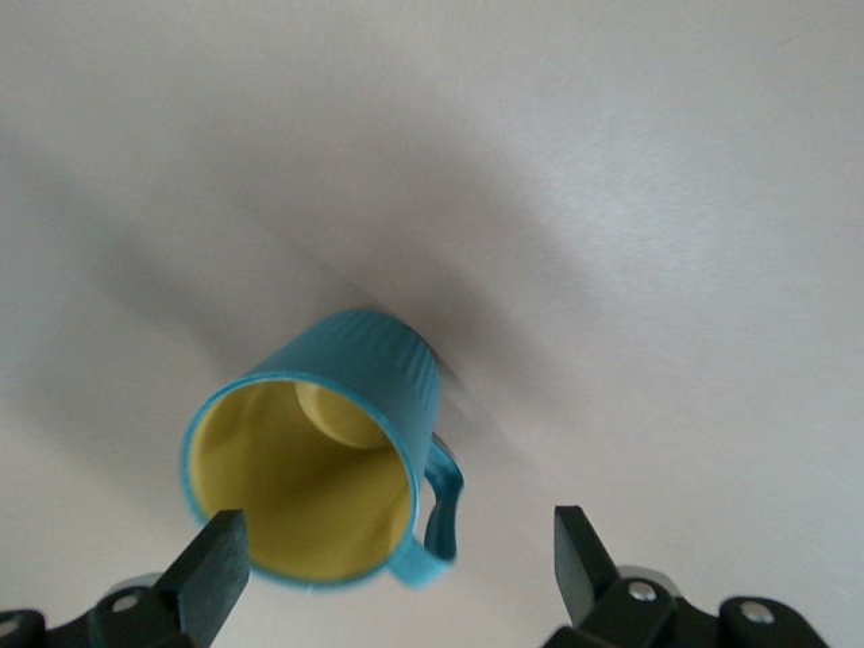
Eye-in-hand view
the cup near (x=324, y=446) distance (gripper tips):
9.5 cm
